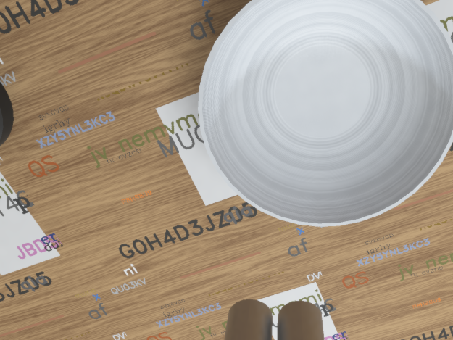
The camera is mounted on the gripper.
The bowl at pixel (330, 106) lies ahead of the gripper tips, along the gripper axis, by 29 cm.
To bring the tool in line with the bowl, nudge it right.
